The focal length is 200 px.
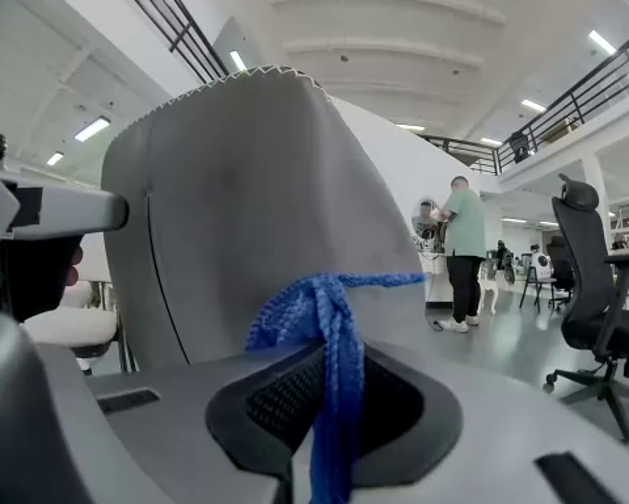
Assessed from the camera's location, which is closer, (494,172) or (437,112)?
(494,172)

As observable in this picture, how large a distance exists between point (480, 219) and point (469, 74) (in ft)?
17.882

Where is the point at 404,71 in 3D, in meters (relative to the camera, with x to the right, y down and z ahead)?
(2.358, -5.076, 3.953)

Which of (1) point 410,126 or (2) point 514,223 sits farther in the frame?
(1) point 410,126

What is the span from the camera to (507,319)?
165.9cm

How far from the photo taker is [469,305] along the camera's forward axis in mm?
1680

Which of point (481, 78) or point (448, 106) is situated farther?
point (448, 106)

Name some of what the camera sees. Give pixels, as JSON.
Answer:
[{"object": "cloth", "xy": [330, 343]}]

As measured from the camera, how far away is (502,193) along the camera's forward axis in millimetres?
3403

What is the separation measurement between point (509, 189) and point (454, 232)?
11.700ft

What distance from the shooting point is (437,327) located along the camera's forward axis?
1.733 meters

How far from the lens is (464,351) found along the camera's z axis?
1.198m

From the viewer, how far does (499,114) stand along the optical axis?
3.601 meters

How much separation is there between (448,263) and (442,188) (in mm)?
1352

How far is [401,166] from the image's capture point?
2.475 meters

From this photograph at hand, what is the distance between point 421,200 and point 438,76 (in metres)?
4.823

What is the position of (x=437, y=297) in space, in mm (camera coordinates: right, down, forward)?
(1638, 637, 2349)

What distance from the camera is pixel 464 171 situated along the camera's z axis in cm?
242.1
